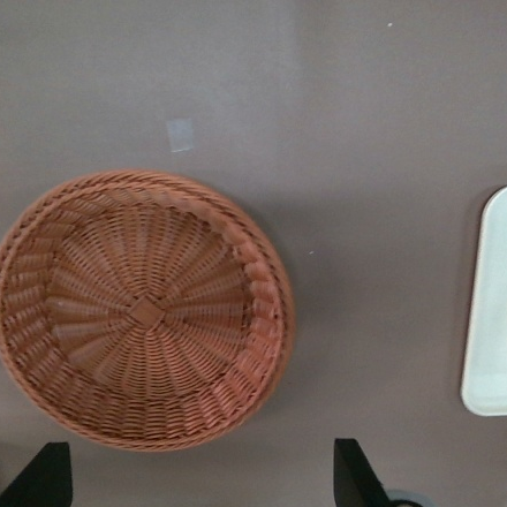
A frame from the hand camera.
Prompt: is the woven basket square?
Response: no, the woven basket is round.

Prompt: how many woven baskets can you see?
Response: just one

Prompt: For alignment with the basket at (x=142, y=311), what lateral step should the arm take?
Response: 3.3 inches left

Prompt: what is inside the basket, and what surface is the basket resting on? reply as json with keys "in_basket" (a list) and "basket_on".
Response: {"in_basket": [], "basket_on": "grey surface"}

